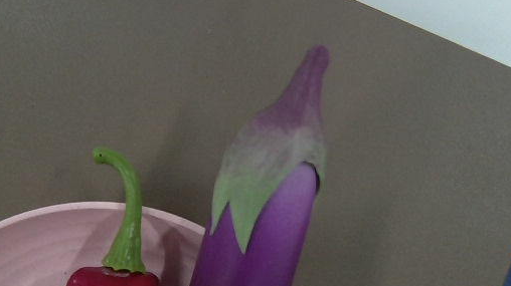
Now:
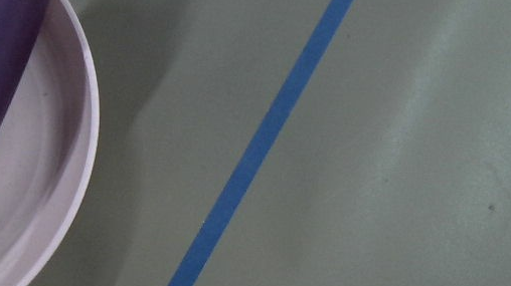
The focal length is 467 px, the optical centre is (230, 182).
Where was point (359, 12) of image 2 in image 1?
out of view
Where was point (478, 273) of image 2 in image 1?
out of view
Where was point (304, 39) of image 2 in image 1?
[507, 261]
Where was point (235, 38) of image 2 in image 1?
[434, 271]
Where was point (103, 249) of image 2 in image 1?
out of view
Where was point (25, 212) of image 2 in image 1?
out of view
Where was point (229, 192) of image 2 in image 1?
out of view
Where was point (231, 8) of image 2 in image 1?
[426, 238]
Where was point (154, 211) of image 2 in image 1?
out of view
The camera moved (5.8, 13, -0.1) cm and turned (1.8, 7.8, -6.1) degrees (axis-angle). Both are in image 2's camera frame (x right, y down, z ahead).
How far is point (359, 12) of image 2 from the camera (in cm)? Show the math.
Same point in image 1: out of view, so can't triangulate
Depth by eye ≈ 24.4 cm
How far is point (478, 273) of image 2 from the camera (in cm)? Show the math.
Same point in image 1: out of view, so can't triangulate
Depth by eye ≈ 23.4 cm
